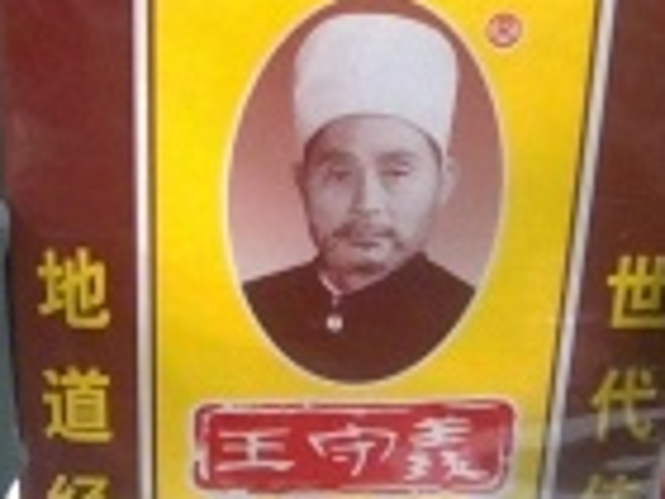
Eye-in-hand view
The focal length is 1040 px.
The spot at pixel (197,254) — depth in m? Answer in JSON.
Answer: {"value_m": 0.086}
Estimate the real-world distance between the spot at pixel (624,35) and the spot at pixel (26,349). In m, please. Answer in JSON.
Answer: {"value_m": 0.055}
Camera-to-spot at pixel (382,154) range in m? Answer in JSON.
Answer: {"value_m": 0.084}
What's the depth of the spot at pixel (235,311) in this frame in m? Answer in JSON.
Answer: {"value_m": 0.088}
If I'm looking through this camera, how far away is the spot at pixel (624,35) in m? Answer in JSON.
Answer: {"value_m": 0.081}
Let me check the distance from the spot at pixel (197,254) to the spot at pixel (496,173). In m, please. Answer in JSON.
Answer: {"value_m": 0.025}
